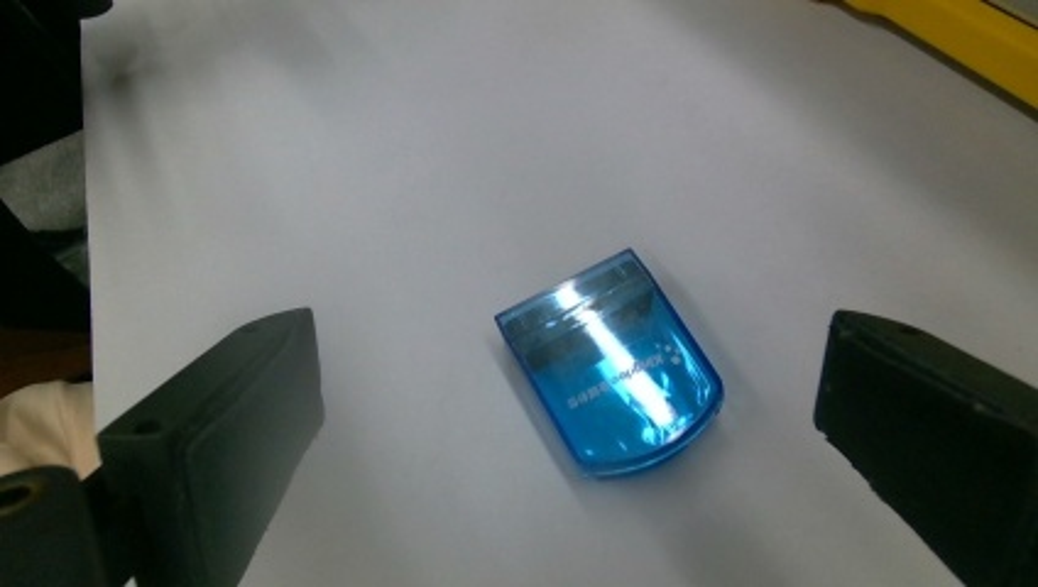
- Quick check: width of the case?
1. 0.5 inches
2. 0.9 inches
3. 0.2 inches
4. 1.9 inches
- 4. 1.9 inches
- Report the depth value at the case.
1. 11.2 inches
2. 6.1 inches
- 2. 6.1 inches
